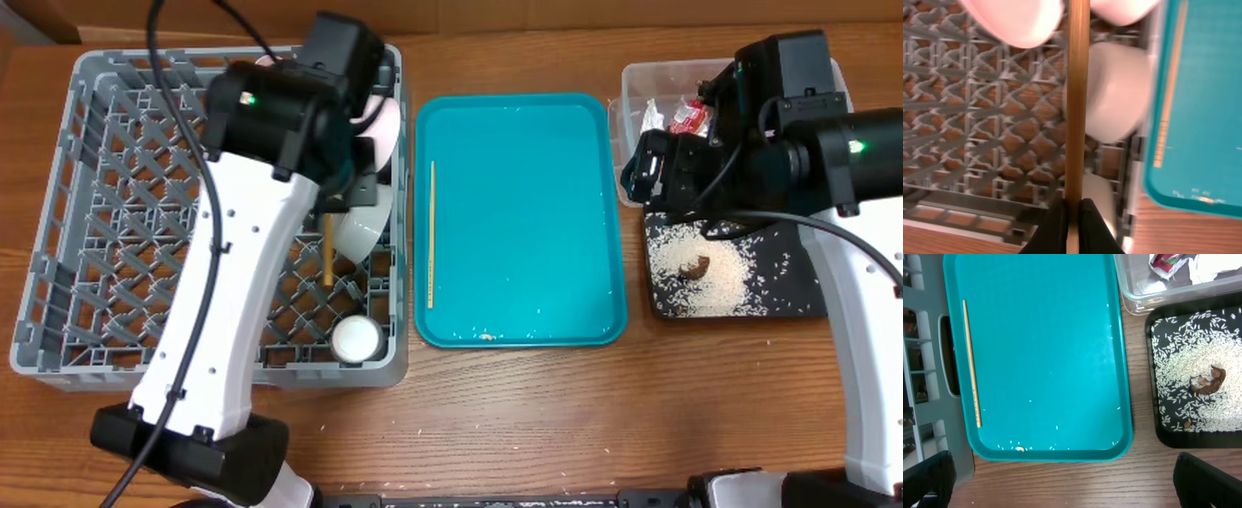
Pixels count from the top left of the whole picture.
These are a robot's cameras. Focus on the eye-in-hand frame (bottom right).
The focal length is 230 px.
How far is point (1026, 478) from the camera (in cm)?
42.1
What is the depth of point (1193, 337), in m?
0.312
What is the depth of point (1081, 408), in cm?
37.2
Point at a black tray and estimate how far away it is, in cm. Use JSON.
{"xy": [1158, 423], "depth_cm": 33.4}
